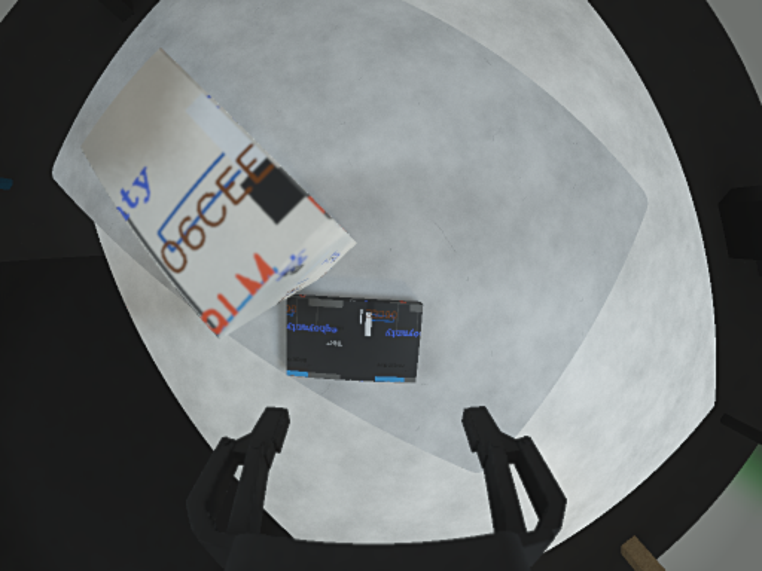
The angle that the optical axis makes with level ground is 83 deg.
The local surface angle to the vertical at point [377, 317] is 90 deg.
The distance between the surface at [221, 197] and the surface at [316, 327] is 20.5 centimeters.
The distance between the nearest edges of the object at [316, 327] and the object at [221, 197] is 1.7 centimeters.
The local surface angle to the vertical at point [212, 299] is 90 deg.
